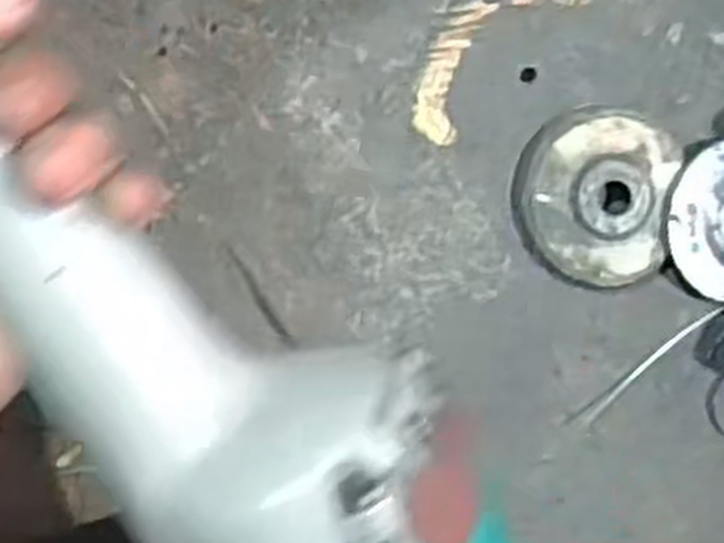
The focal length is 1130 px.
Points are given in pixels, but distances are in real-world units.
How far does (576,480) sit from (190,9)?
282mm

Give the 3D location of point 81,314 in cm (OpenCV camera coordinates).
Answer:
(-6.9, 1.1, 28.5)

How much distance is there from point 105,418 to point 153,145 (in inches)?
9.48

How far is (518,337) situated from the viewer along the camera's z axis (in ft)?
1.735

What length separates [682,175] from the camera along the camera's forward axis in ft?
1.700

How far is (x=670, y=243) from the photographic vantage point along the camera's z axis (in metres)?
0.518

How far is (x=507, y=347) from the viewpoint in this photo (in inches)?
20.83

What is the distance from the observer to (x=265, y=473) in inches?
11.19

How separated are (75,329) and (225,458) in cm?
4.9

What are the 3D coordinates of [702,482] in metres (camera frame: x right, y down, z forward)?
(0.166, 0.102, 0.544)

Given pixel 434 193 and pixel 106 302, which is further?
pixel 434 193

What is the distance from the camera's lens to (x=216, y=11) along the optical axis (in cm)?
50.7

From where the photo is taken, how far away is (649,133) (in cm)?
51.5

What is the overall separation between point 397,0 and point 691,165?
0.155 m

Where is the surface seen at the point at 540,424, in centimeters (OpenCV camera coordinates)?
(8.5, 7.2, 53.4)

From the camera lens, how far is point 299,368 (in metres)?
0.309

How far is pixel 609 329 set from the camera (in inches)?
20.85

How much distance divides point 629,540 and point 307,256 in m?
0.209

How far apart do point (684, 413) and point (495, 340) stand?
0.100 metres

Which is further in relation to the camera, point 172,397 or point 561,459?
point 561,459
